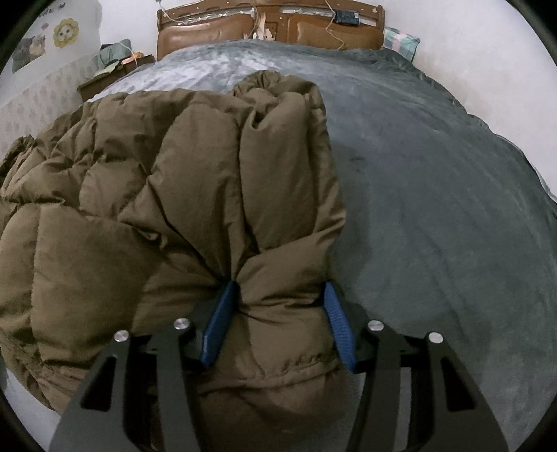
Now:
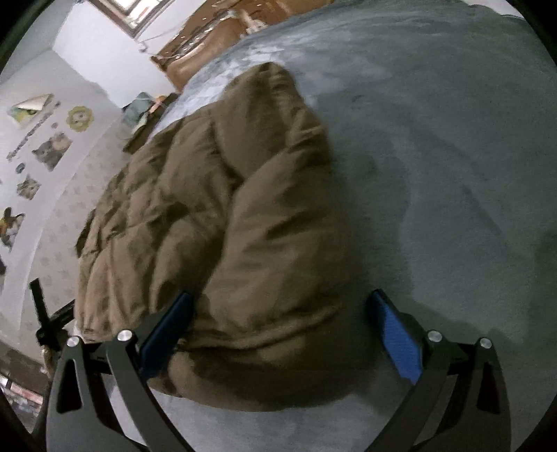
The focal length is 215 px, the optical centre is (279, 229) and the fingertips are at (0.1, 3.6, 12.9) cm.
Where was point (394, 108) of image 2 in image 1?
[392, 189]
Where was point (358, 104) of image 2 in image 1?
[356, 166]
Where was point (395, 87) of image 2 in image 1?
[394, 167]
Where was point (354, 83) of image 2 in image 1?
[355, 143]
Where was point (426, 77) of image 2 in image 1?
[423, 169]
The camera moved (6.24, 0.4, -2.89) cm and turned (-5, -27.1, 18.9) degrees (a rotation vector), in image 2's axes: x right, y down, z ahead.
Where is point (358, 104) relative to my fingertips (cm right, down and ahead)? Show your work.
Match in image 1: (356, 166)
Lens distortion: large, but it mostly cancels out here
Without the rotation = (356, 166) rotated by (5, 27.1, -18.9) degrees = (469, 68)
Parallax in x = 469 − 358 = 111 px
Pixels from centre = 469 − 279 = 190 px
Depth = (focal length × move right − pixels from centre × move ahead) / parallax = (215 × 6.24 − 190 × (-2.89)) / 111 = (1341.6 − (-549.1)) / 111 = 1890.7 / 111 = 17.0 cm
Right of the camera ≈ 7.5 cm
Down from the camera ≈ -12.0 cm
From the fingertips = (right, down, depth) − fingertips = (7.5, -12.0, 17.0) − (0.1, 3.6, 12.9) = (7.4, -15.6, 4.1) cm
Between the fingers? no
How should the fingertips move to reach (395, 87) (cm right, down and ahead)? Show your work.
Match in image 1: (394, 167)
Lens distortion: too large to triangulate
Depth by eye ≈ 16.1 cm
Right of the camera ≈ 11.9 cm
Down from the camera ≈ -14.6 cm
From the fingertips = (right, down, depth) − fingertips = (11.9, -14.6, 16.1) − (0.1, 3.6, 12.9) = (11.8, -18.2, 3.2) cm
Between the fingers? no
